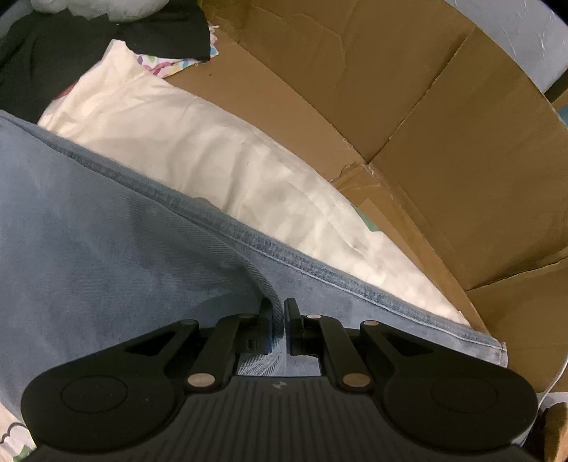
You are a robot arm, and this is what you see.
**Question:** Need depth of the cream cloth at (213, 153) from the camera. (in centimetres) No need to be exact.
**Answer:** 24 cm.

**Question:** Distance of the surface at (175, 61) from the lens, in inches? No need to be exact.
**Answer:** 11 in.

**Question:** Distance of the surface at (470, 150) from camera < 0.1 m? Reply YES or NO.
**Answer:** NO.

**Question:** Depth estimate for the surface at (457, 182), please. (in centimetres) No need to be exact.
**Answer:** 23 cm.

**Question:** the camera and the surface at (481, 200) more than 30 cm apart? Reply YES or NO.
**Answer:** NO.

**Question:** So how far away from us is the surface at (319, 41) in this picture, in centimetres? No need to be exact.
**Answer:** 26 cm.

